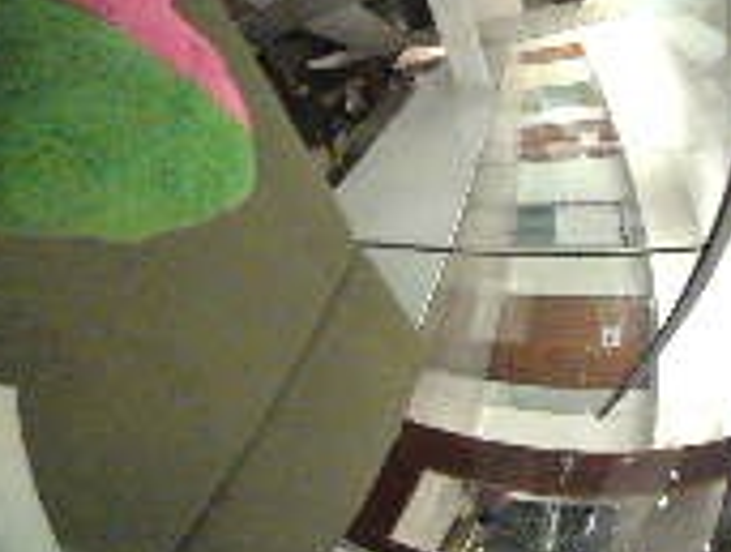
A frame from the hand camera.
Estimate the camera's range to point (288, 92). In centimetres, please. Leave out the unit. 512.8
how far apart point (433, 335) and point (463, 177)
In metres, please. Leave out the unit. 1.660
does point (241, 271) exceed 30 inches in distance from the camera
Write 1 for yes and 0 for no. 0
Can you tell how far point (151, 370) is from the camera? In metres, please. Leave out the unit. 0.356
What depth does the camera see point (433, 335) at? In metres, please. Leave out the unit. 2.244
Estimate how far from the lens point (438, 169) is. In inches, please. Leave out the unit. 129.0
